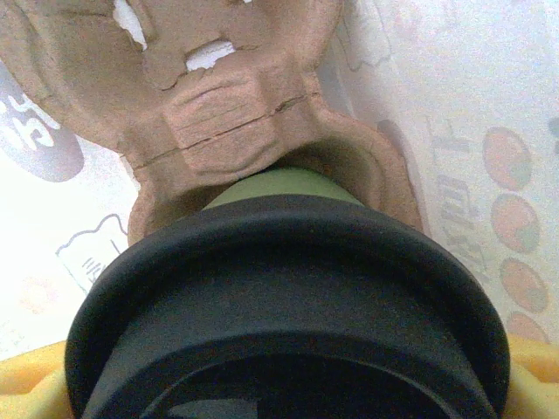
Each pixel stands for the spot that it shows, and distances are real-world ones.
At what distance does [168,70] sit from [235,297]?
0.407 ft

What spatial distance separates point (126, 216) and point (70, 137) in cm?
4.4

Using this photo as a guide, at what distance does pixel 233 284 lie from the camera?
0.176 feet

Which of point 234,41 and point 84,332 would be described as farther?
point 234,41

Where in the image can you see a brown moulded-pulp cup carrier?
[218, 114]

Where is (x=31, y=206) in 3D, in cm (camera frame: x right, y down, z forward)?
(-12.3, -0.1, 16.5)

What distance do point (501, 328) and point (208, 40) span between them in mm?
141

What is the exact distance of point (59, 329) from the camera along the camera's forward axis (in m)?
0.188

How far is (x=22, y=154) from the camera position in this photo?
15.7cm

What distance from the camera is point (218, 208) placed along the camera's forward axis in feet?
0.205

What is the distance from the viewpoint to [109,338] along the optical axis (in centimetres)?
6.5

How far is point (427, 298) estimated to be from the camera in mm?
63

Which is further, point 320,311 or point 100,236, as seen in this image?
point 100,236

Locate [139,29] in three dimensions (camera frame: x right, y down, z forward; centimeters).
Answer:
(-5.9, -7.4, 13.9)

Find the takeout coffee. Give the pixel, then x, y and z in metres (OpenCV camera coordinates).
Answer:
(280, 297), at (0.000, 0.013, 0.050)

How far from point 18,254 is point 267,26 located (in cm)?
16.6

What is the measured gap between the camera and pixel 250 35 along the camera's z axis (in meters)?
0.140

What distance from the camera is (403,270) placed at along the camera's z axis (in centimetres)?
6.3

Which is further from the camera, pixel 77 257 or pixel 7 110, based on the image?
pixel 77 257
